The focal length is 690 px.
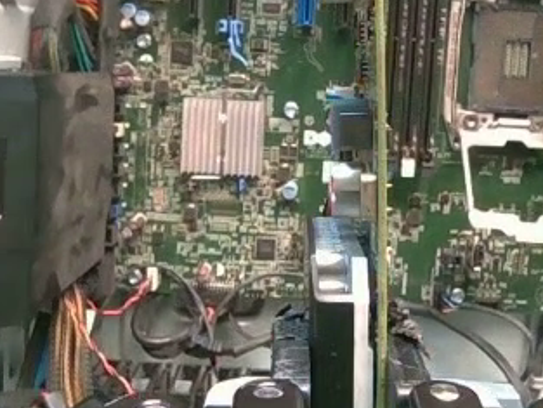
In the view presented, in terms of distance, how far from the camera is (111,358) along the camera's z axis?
391mm

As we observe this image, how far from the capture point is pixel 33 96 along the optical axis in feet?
0.86

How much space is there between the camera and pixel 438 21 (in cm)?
35.6

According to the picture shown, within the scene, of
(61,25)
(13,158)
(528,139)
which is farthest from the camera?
(528,139)

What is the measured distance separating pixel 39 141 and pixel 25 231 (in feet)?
0.12

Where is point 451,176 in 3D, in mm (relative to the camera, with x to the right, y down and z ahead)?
(100, -15, 375)

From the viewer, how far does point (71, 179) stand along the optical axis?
304mm

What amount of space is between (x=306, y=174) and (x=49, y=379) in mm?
163

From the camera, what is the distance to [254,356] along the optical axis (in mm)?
376

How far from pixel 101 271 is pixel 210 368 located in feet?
0.26

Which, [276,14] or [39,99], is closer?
[39,99]

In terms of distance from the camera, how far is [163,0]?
36.2cm

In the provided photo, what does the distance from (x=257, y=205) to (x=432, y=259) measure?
0.10 metres

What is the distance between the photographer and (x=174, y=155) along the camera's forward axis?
380 mm

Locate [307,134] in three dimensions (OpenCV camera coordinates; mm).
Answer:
(20, -38, 374)

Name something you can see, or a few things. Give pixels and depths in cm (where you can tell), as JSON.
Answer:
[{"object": "green motherboard", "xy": [226, 9], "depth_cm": 36.2}, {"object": "gpu", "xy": [342, 297]}]

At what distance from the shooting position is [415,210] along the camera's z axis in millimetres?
379
